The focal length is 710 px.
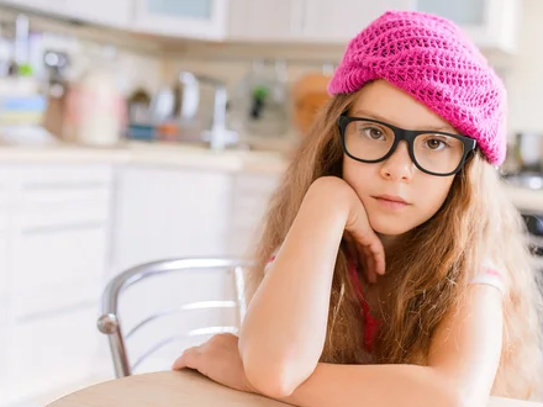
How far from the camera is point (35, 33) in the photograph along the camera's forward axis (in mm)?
2929

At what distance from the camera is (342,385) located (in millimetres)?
701

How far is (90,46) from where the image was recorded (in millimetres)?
3310

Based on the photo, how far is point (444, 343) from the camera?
2.50 ft

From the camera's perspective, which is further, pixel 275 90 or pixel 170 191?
pixel 275 90

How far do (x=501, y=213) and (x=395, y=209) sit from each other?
0.84 feet

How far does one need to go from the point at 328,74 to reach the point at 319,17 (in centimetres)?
33

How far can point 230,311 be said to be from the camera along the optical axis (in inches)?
110

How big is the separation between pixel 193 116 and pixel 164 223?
87cm

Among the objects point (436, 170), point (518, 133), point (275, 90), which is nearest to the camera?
point (436, 170)

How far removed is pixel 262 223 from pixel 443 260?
0.35 m

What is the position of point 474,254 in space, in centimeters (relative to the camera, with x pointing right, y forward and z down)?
(26, 91, 7)

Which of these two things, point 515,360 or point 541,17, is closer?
point 515,360

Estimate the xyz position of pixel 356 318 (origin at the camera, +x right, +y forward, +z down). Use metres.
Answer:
(0.11, 0.95, 0.15)

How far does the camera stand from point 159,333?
9.68 ft

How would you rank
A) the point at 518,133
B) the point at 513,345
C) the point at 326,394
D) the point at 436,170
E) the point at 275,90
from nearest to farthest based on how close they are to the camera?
the point at 326,394 < the point at 436,170 < the point at 513,345 < the point at 518,133 < the point at 275,90

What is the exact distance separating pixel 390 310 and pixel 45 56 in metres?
2.51

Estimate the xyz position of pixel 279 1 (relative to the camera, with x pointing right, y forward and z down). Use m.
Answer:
(0.04, 3.14, -0.89)

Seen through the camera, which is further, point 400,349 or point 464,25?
point 464,25

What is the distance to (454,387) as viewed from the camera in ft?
2.26

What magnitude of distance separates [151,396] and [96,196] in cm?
207

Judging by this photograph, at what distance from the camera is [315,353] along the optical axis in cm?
74

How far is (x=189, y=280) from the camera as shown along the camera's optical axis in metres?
2.92
